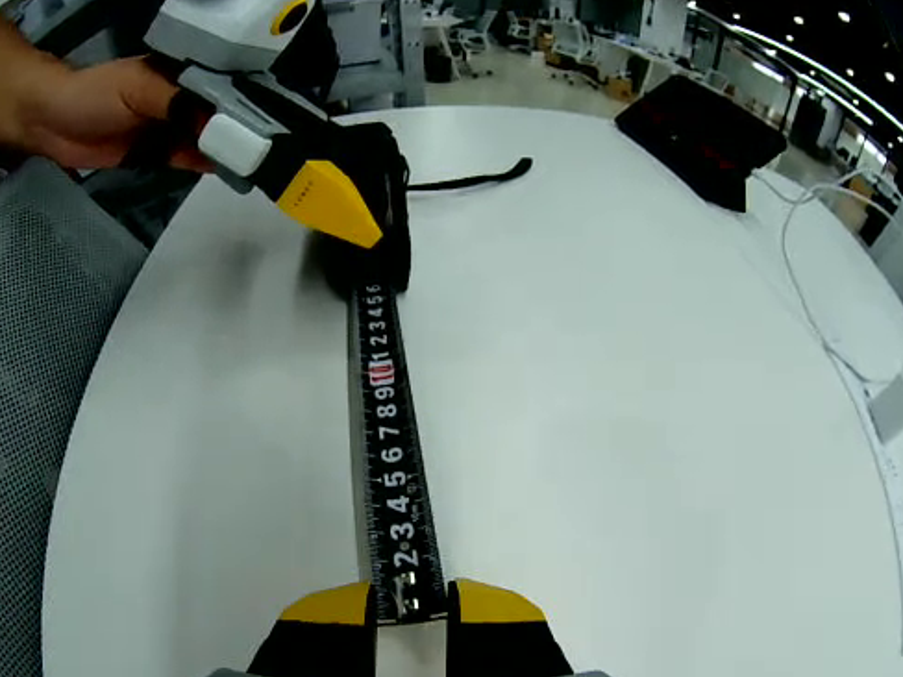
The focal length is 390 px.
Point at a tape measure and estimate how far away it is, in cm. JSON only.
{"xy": [391, 470], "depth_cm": 13.3}
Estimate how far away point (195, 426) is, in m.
0.179
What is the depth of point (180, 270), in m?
0.254
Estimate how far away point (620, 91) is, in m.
2.545
